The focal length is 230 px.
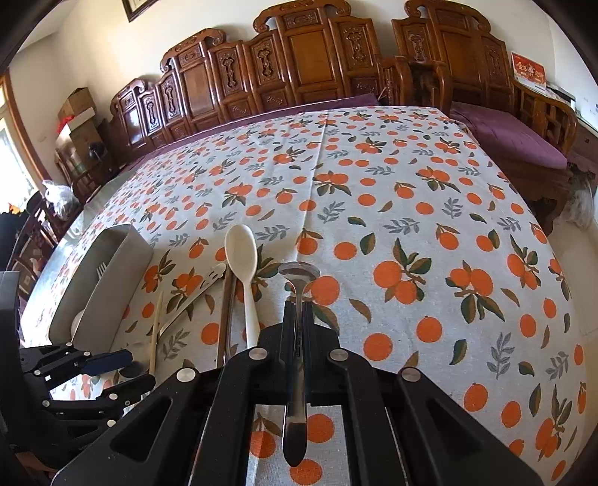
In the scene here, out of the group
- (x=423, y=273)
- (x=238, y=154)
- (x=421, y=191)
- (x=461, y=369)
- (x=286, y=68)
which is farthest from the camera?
(x=286, y=68)

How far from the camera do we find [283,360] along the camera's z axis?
3.13 inches

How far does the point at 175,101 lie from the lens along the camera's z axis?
43.94 inches

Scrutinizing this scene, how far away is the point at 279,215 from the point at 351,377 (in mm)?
218

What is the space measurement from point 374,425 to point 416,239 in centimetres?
18.6

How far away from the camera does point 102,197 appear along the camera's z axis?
0.648 m

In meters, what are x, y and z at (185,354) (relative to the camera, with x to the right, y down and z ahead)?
(-0.100, 0.091, 0.173)

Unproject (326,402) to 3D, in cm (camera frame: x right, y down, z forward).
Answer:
(1.0, 5.1, 6.6)

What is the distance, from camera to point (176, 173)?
47.1 cm

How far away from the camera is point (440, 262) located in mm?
175

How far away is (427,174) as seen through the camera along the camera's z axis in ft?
0.843

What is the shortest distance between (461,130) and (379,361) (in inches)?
18.18

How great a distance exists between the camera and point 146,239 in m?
0.315

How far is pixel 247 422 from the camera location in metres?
0.053

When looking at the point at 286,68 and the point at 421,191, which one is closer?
the point at 421,191

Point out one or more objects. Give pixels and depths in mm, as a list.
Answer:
- small metal spoon (299, 276): 143 mm

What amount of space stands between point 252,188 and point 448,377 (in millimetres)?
319

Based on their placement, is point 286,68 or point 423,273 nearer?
point 423,273
